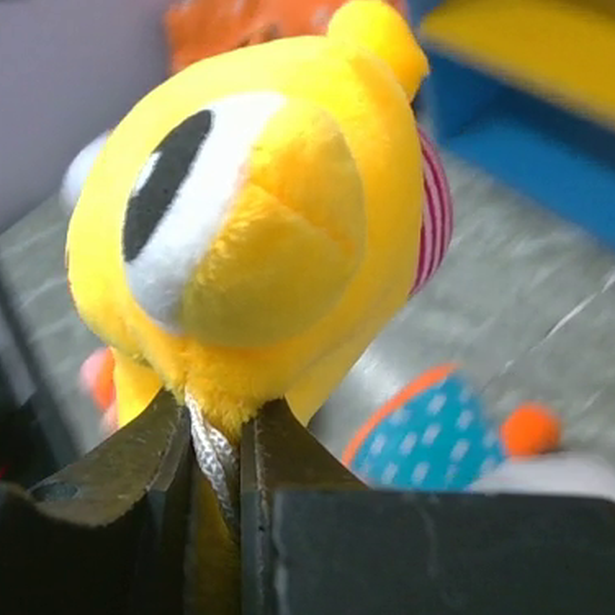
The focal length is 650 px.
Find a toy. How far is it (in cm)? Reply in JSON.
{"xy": [242, 244], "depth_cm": 9.8}
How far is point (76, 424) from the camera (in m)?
0.578
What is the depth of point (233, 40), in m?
0.708
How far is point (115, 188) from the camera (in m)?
0.124
